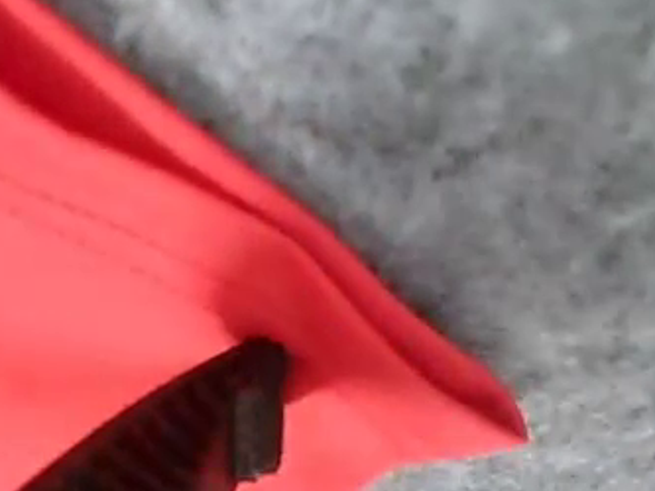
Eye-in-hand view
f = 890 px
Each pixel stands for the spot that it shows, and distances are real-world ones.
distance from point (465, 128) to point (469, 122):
0.1cm
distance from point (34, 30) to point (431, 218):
5.0cm
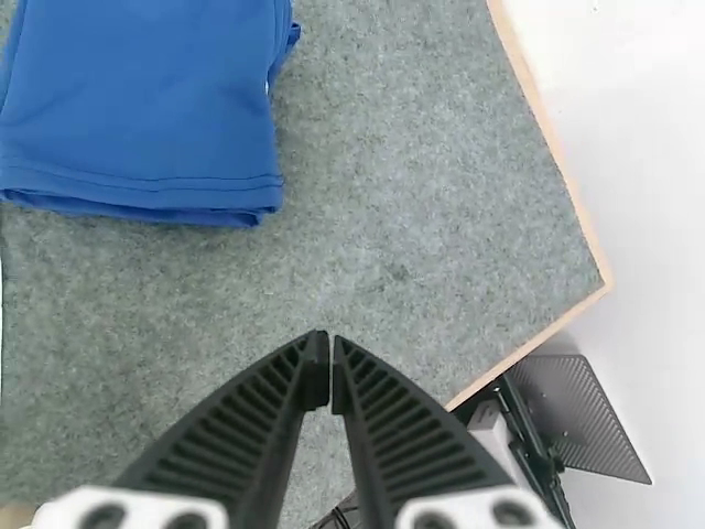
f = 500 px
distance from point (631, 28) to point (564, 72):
8.6cm
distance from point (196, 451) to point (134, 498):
1.6cm
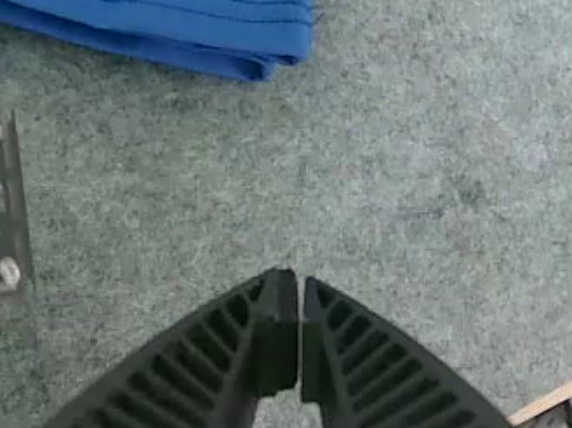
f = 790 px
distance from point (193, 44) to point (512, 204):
16.4cm
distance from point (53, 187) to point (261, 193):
7.6cm
